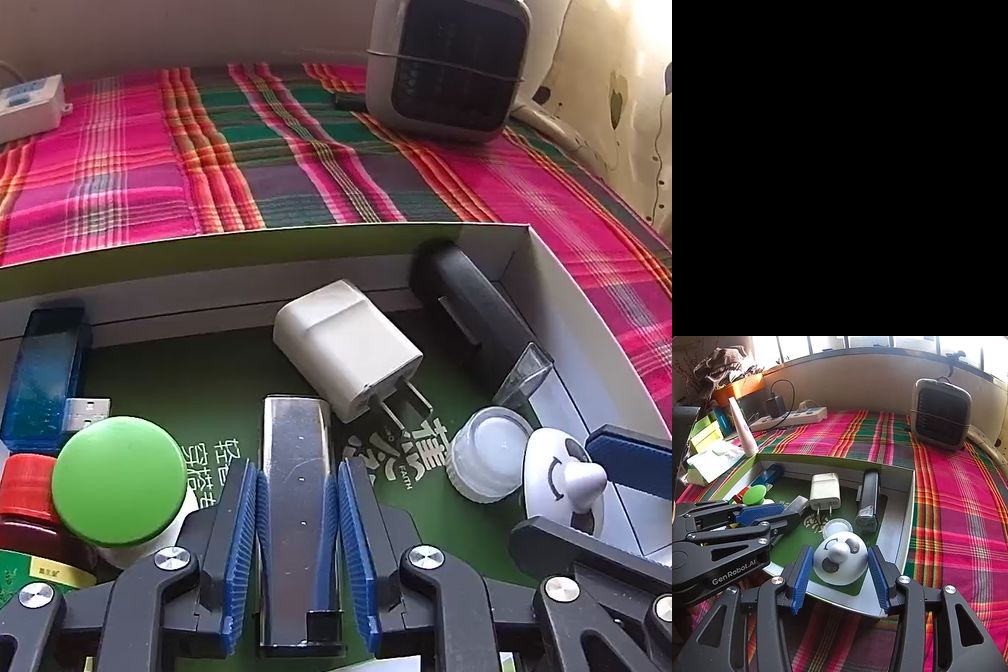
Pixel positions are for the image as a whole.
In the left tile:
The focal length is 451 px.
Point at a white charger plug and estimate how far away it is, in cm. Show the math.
Location: (346, 349)
Endpoints: (318, 392), (396, 326)
Apparent size = √((396 − 318)² + (392 − 326)²) = 102 px
Physical size ≈ 3.4 cm
Depth = focal length × physical size / apparent size = 451 × 3.4 / 102 = 15.0 cm
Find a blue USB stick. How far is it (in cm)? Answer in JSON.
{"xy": [43, 371], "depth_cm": 12.7}
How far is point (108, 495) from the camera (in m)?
0.09
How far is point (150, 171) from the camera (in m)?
0.23
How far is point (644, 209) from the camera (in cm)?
38.3
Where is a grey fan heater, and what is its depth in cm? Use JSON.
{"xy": [448, 57], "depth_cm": 24.9}
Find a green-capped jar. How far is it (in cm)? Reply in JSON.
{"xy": [120, 481], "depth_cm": 9.5}
